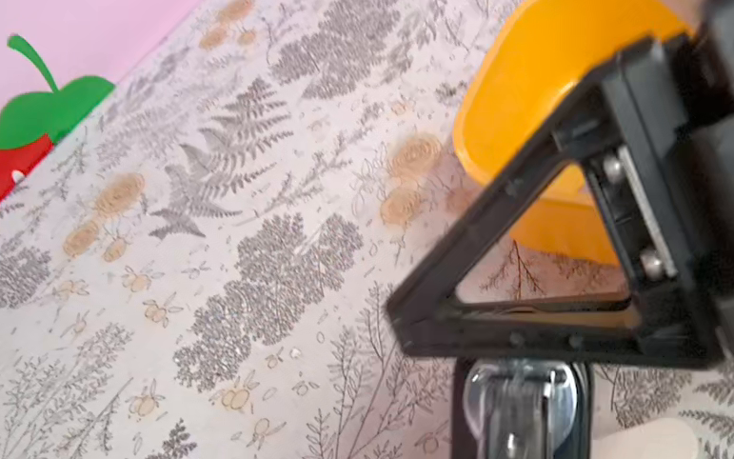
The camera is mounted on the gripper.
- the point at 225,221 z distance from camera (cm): 47
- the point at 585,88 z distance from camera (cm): 12
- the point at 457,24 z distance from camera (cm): 51
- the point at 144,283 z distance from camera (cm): 47
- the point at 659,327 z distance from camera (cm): 13
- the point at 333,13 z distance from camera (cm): 59
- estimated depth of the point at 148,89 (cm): 62
